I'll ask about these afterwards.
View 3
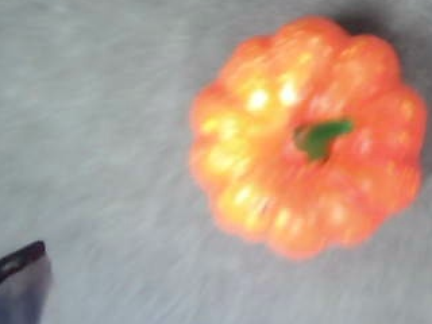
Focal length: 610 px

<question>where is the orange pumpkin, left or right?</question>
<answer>right</answer>
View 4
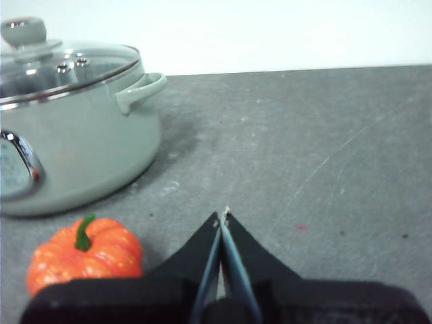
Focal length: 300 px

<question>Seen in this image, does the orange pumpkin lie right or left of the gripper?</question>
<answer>left</answer>
